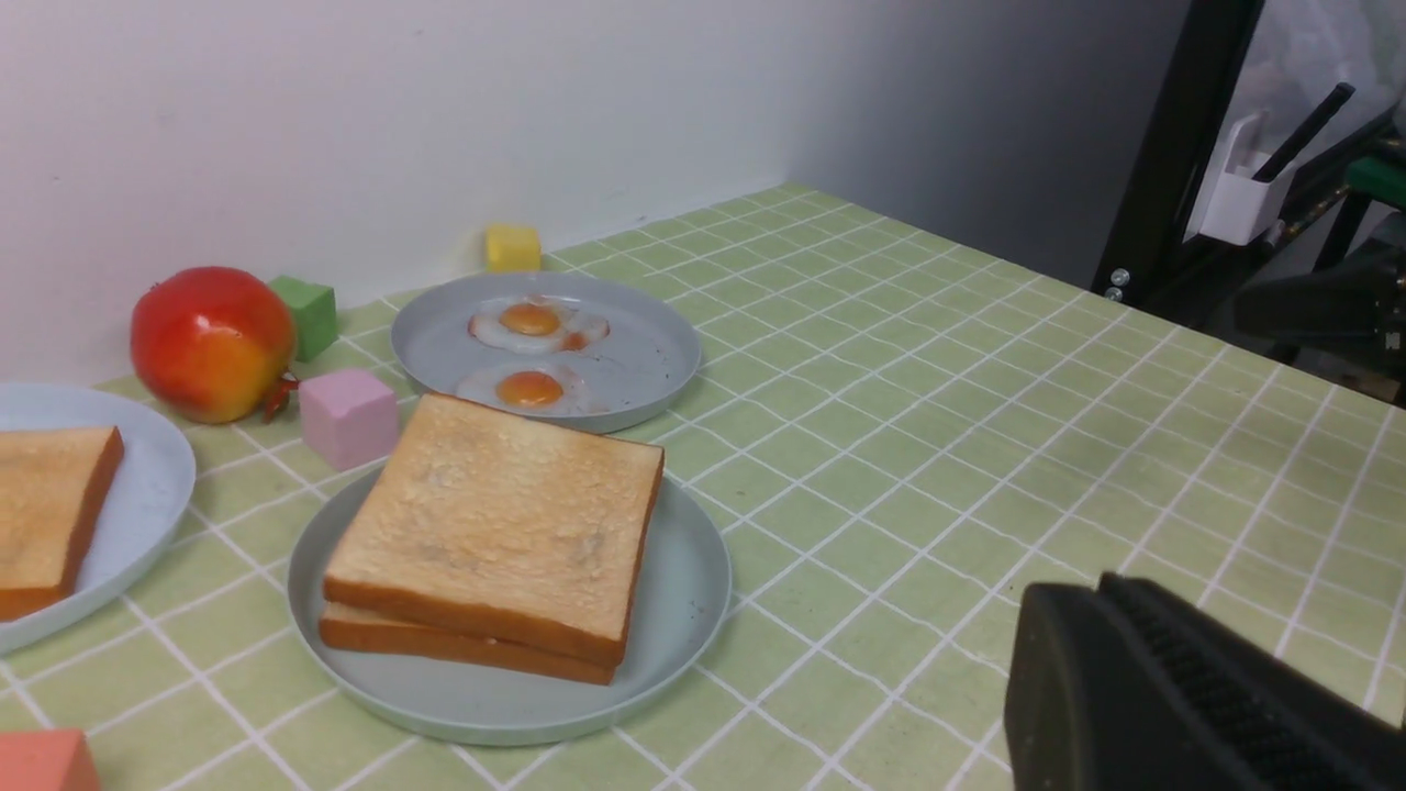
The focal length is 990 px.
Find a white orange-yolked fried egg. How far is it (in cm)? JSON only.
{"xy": [529, 325], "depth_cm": 68.1}
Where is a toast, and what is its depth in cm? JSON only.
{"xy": [60, 463], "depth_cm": 44.4}
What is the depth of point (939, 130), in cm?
123.3
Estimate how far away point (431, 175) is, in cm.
67.1
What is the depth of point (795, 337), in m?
0.762
